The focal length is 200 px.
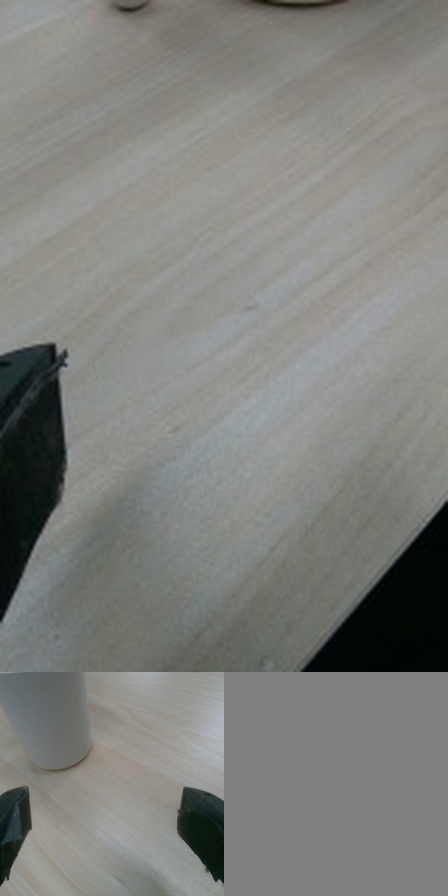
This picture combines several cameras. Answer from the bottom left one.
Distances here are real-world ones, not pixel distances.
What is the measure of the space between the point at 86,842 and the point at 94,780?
5.9 cm

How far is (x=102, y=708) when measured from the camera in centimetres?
25.9

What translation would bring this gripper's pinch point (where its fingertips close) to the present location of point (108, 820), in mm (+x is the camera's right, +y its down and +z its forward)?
(3, 23, 50)

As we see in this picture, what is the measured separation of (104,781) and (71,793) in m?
0.03

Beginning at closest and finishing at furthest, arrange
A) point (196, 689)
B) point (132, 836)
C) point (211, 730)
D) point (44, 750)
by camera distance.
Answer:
point (132, 836) < point (44, 750) < point (211, 730) < point (196, 689)

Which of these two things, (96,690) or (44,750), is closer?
(44,750)

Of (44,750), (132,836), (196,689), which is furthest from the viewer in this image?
(196,689)

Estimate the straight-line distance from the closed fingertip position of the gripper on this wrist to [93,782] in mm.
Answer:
75

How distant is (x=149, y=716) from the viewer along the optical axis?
0.24m

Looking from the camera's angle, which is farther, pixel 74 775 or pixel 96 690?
pixel 96 690

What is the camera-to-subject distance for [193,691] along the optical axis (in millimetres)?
273

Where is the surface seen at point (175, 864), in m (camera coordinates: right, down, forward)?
(0.042, 0.054, 0.142)

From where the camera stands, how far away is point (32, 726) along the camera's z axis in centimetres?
15.3

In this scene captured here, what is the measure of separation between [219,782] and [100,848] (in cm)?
11.4

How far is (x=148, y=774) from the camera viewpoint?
19.1 cm

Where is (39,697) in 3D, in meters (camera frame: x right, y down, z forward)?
(-0.050, -0.060, 0.134)

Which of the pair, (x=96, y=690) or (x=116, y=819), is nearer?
(x=116, y=819)

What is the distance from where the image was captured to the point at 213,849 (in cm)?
8.2

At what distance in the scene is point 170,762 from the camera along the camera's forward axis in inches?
7.83

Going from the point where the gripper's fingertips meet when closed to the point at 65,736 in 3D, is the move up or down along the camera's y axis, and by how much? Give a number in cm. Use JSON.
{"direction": "up", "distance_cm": 4.7}

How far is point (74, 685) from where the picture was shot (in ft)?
0.47

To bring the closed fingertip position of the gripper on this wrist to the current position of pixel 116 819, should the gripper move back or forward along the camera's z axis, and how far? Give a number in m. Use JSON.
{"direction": "forward", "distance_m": 0.051}

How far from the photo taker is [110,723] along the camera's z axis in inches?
9.44

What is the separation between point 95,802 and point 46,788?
0.163 feet

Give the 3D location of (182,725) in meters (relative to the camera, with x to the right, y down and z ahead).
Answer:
(0.075, -0.063, 0.231)

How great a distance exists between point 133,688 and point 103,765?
0.15m
